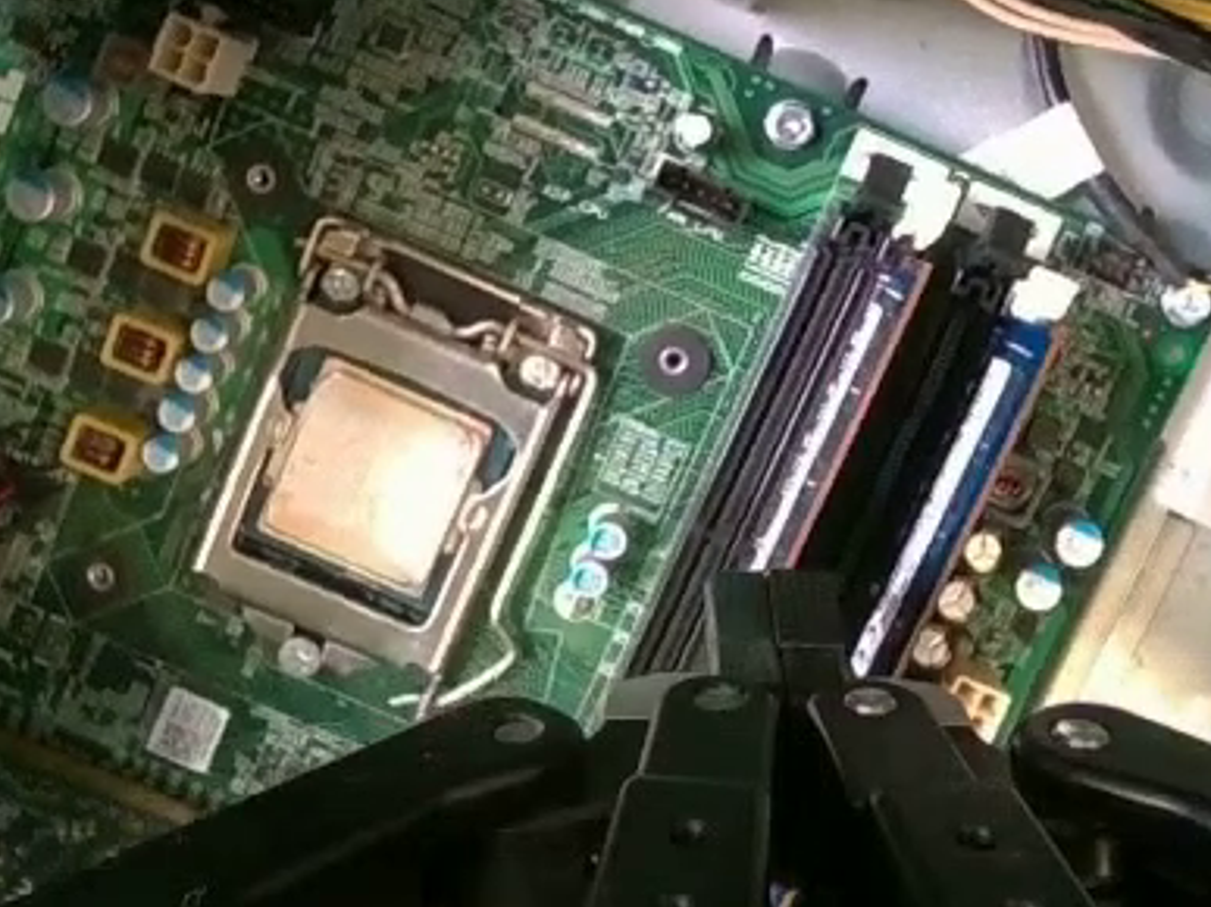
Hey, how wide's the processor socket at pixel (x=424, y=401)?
about 5.0 centimetres
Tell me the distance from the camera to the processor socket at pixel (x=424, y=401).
about 20.4 centimetres
